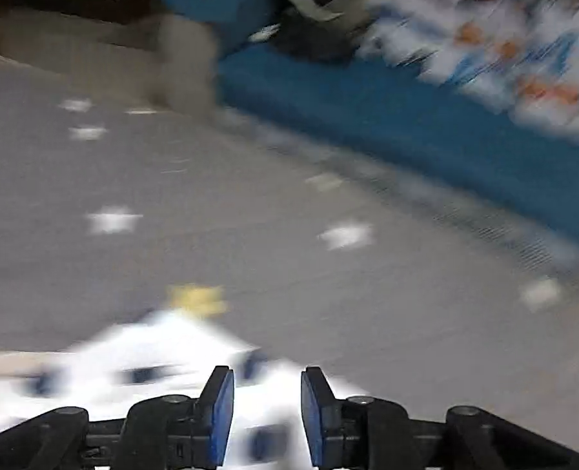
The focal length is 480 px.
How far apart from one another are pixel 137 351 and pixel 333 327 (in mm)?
92

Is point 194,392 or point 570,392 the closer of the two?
point 194,392

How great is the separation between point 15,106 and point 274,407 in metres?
0.314

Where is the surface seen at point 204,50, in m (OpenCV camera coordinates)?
(-0.211, -0.470, 1.146)

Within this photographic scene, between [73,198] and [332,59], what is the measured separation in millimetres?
1110

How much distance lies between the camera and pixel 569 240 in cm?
95.4

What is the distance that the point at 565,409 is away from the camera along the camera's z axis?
0.206m

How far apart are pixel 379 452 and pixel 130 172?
25.5 centimetres

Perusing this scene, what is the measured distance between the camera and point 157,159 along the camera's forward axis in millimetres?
303

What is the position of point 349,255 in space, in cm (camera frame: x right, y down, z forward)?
(3.3, 1.1, 26.5)

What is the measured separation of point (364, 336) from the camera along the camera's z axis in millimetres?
226

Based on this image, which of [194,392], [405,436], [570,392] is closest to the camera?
[405,436]

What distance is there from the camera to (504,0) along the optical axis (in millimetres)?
1287

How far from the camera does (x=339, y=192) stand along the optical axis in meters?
0.305

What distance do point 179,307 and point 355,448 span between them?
143 millimetres

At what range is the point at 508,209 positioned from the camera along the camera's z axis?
0.984m

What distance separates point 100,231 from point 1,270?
59mm

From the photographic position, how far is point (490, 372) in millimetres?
219

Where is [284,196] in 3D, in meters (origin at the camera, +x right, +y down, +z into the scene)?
(-0.003, -0.023, 0.294)

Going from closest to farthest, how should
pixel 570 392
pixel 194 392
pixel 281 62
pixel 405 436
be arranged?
pixel 405 436, pixel 194 392, pixel 570 392, pixel 281 62

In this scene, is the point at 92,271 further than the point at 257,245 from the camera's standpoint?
No

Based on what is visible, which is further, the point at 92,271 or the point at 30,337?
the point at 92,271

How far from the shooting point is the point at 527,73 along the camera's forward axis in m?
1.306
